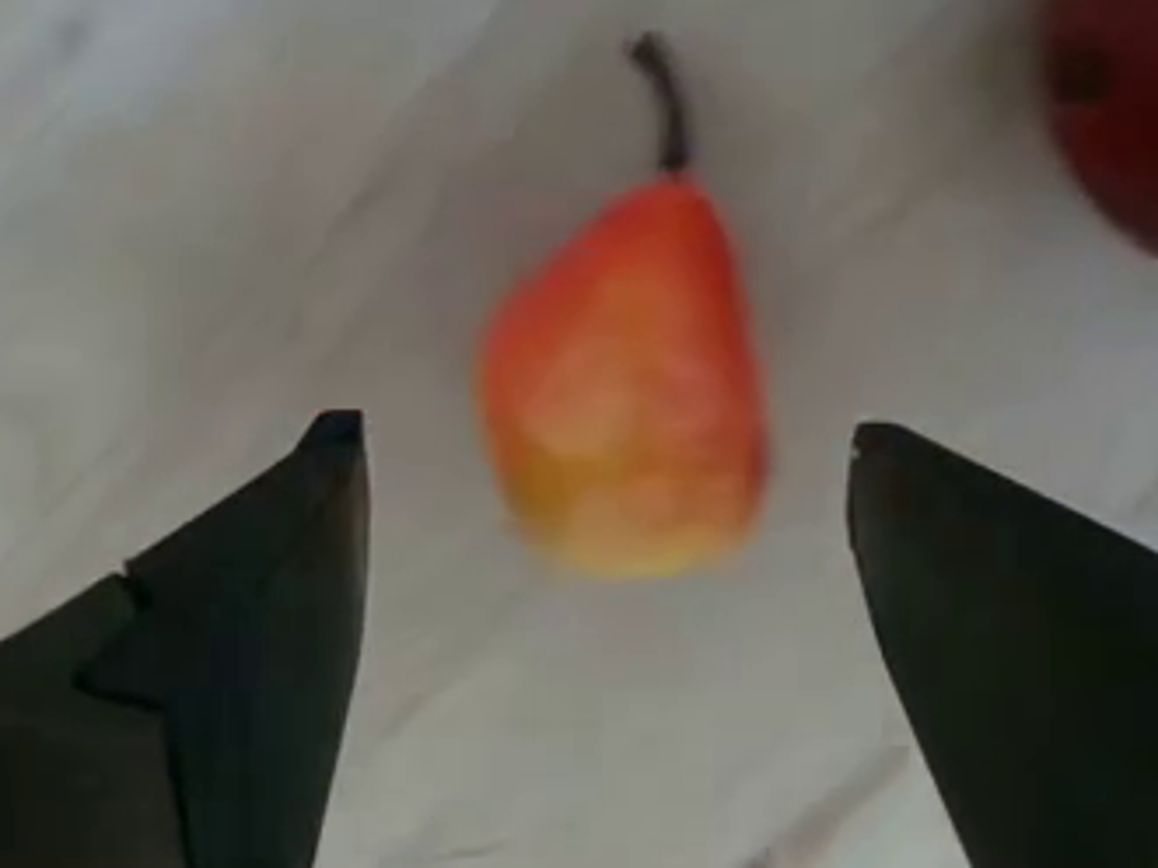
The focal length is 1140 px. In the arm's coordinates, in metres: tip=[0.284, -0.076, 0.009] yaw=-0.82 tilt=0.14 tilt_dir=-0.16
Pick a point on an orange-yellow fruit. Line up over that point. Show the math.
Orange-yellow fruit: pixel (617, 383)
Going straight down, the gripper lands at: (603, 464)
Gap right in the picture ≈ 0.000 m
Gap up in the picture ≈ 0.011 m
Picture right, in the arm's axes = (cos(yaw), sin(yaw)) = (cos(-0.82), sin(-0.82)) = (0.682, -0.731)
Picture up, in the arm's axes = (-sin(yaw), cos(yaw)) = (0.731, 0.682)
Move = gap right × picture right + gap up × picture up = 0.000 × (0.682, -0.731) + 0.011 × (0.731, 0.682) = (0.008, 0.008) m
Goal = tip + move = (0.284, -0.076) + (0.008, 0.008) = (0.292, -0.068) m
Distance to move = √(0.008² + 0.008²) = 0.011 m
Already lined up (within 0.02 m)? 0.011 < 0.02, so yes
